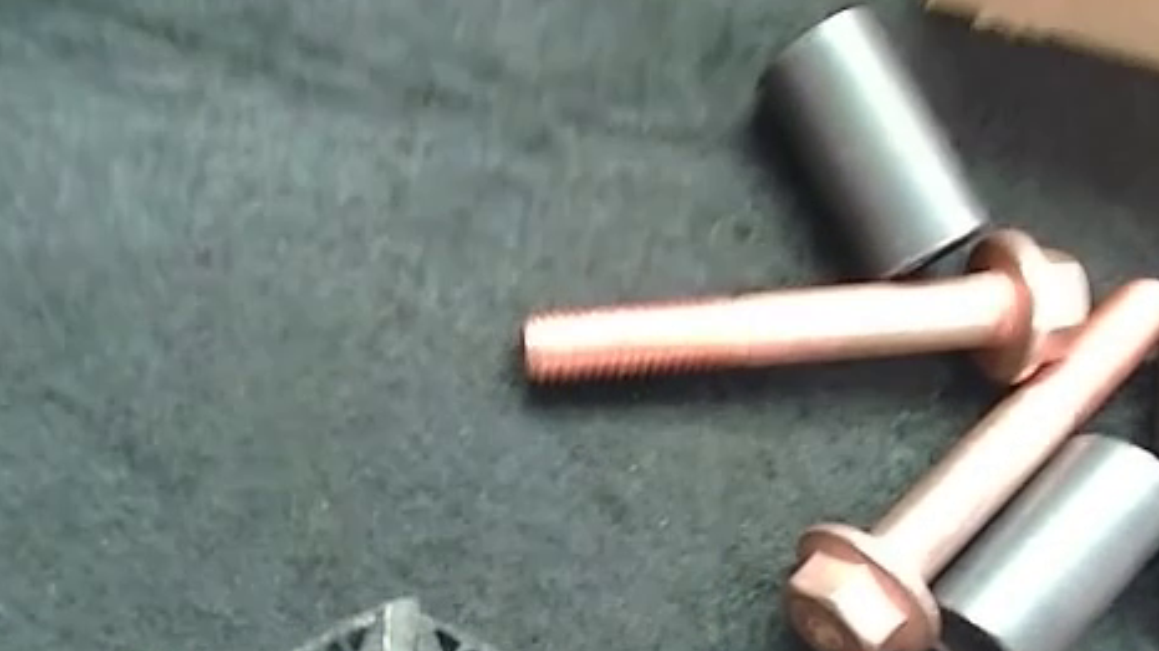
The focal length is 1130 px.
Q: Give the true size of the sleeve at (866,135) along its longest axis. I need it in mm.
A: Probably 36 mm.
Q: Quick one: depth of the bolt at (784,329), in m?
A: It's about 0.151 m away.
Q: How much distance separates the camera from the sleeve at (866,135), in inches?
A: The sleeve at (866,135) sits about 6.0 in away.
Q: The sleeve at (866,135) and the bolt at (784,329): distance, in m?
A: approx 0.029 m
